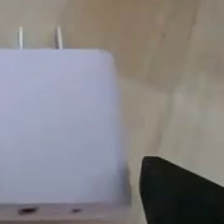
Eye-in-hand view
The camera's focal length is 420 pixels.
[request] How far does the camera sit from the pink plug near 46,135? No need to be exact.
[reply] 110 millimeters
[request] Which of the surface at 64,99 or the surface at 147,38 is the shorter distance from the camera?
[reply] The surface at 64,99
[request] Tell me the distance between the camera and the surface at 21,86. No need to be exact.
[reply] 114 millimeters
[request] What distance is the surface at 204,138 from the camera at? No need to be exact.
[reply] 152 millimeters
[request] the depth at the surface at 210,117? No need to be exact.
[reply] 156 millimeters
[request] How far off is the surface at 156,9 from whoever took this picture? No need to be exact.
[reply] 171 millimeters
[request] Give me the direct distance from the surface at 147,38 to the pink plug near 46,135. No need to be exact.
[reply] 70 millimeters
